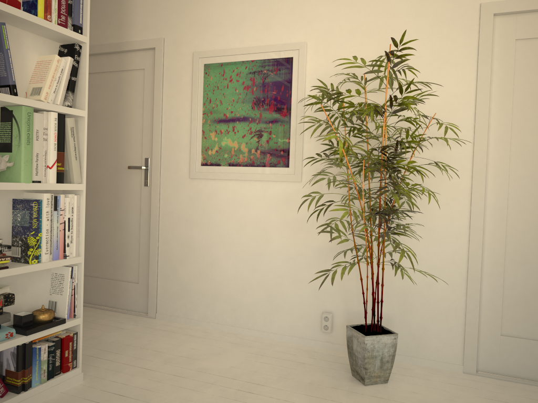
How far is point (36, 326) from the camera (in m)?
2.118
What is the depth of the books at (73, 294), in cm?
231.8
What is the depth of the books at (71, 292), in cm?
228.8
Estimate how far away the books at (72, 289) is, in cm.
231.6
